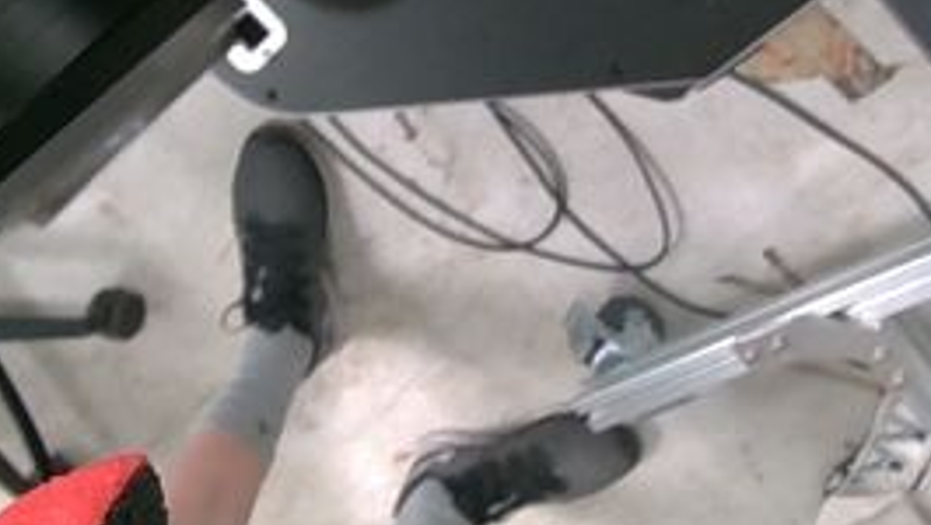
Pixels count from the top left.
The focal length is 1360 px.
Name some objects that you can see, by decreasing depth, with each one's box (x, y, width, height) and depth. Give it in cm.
1. caster wheel: [88, 287, 59, 53]; 170.3 cm
2. black shoe: [234, 122, 95, 235]; 149.5 cm
3. caster wheel: [564, 294, 101, 80]; 143.7 cm

